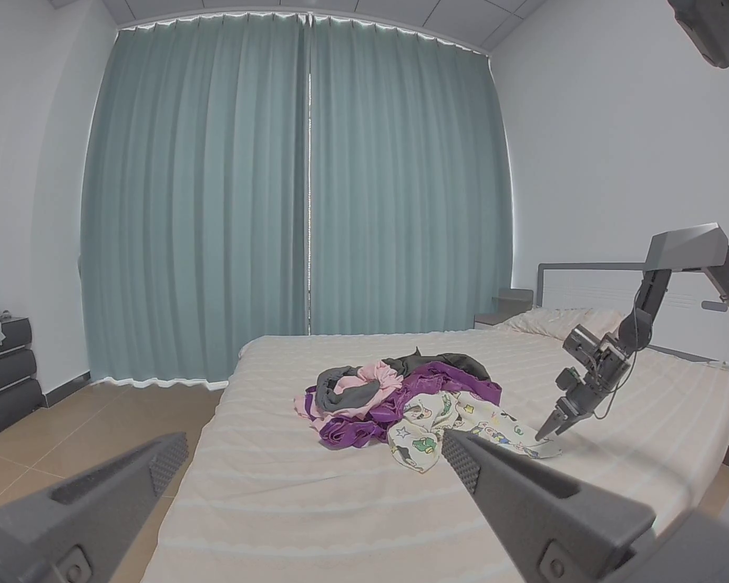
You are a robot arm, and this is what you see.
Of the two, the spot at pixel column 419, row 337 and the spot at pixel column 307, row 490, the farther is the spot at pixel column 419, row 337.
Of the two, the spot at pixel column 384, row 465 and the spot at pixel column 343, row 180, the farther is the spot at pixel column 343, row 180.
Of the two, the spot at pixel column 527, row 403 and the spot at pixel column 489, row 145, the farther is the spot at pixel column 489, row 145.
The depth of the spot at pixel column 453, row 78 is 2.0 metres.
